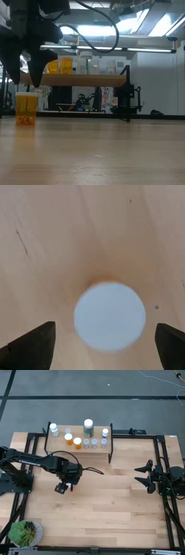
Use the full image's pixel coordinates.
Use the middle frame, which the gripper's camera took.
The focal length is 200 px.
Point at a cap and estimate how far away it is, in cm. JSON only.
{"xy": [109, 315], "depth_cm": 11.9}
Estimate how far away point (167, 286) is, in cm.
17.8
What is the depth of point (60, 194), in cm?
16.7
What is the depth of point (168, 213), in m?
0.165
